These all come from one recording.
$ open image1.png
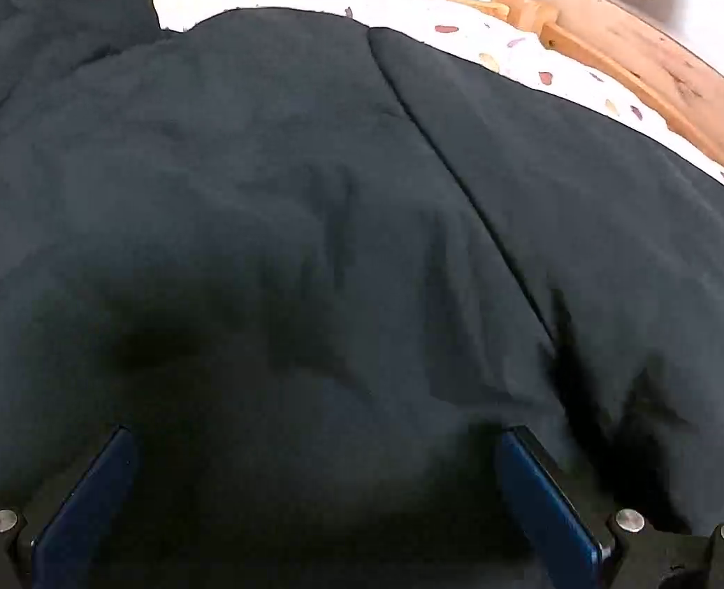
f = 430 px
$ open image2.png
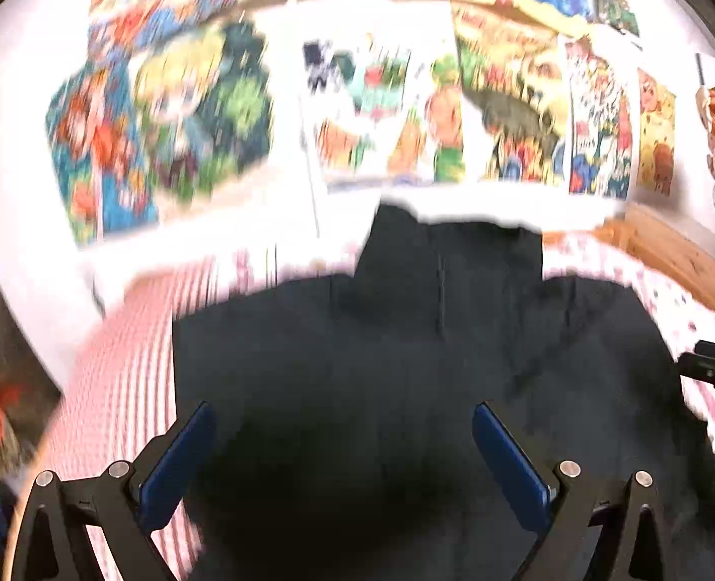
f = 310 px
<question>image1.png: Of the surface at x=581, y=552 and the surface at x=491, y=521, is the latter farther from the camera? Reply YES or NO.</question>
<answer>YES.</answer>
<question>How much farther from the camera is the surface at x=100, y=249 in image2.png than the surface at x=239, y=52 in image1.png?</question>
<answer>334 mm.</answer>
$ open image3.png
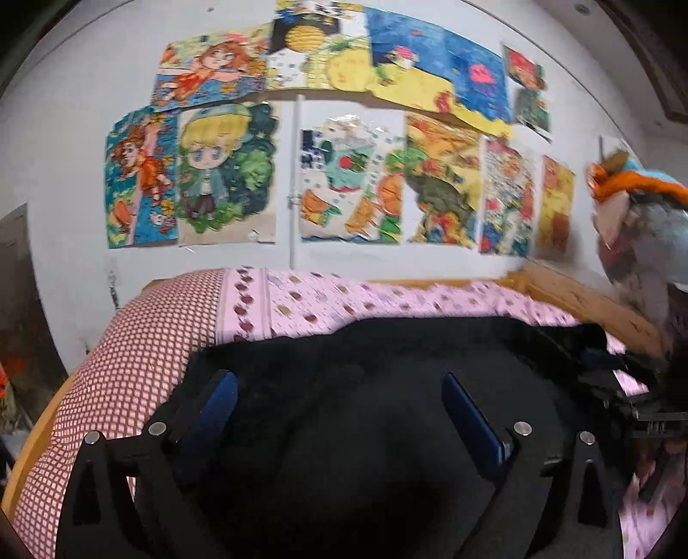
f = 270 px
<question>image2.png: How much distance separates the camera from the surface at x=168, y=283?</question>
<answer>297 mm.</answer>
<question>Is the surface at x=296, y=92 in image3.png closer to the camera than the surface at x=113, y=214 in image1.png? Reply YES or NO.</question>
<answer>NO.</answer>
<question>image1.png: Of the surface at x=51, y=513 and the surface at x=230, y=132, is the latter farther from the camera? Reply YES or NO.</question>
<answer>YES.</answer>
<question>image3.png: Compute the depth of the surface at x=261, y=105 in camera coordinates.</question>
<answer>477 mm.</answer>
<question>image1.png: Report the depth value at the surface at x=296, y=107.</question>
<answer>136 mm.</answer>
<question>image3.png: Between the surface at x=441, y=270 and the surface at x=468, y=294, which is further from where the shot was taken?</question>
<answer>The surface at x=441, y=270.</answer>
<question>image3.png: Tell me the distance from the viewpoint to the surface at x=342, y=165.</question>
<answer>571 mm.</answer>
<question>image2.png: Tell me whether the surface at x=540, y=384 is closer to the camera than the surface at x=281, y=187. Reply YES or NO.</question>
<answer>YES.</answer>
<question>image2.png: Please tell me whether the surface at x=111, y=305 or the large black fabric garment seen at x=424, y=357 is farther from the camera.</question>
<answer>The surface at x=111, y=305.</answer>
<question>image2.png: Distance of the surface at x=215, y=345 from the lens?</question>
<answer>207 mm.</answer>
